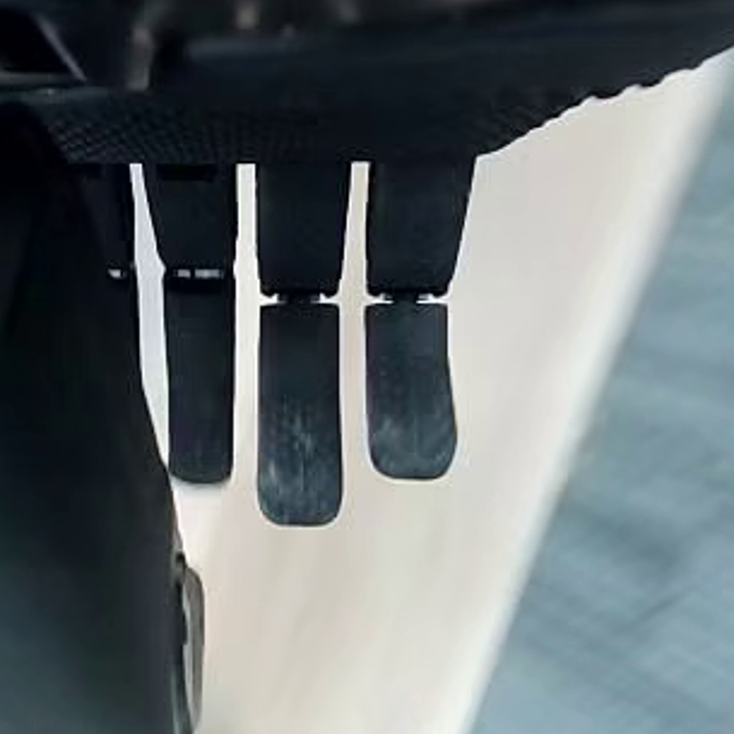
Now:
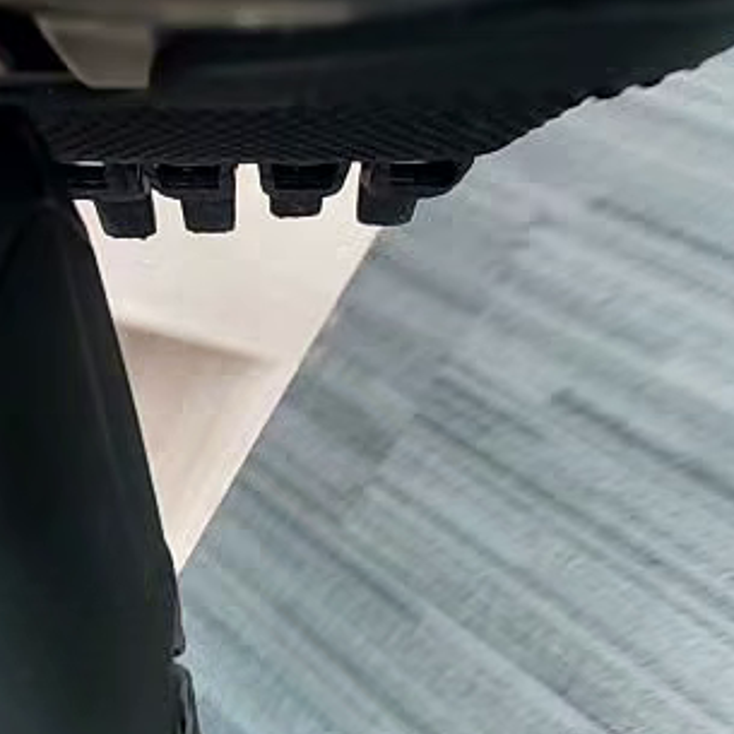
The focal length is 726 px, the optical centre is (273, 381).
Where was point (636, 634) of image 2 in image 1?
out of view
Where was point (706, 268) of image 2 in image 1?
out of view
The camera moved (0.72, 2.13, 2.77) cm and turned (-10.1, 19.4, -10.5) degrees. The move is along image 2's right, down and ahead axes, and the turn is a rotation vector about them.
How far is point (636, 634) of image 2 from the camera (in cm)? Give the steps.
Match in image 1: out of view, so can't triangulate
Depth ≈ 53.5 cm
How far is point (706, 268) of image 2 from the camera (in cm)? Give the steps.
Match in image 1: out of view, so can't triangulate
Depth ≈ 53.0 cm
